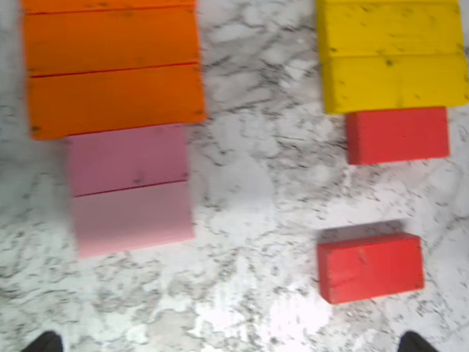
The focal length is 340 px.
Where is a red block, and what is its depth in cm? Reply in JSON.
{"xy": [365, 269], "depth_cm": 19.4}
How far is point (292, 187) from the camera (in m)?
0.202
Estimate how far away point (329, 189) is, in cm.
20.6
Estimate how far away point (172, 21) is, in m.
0.177
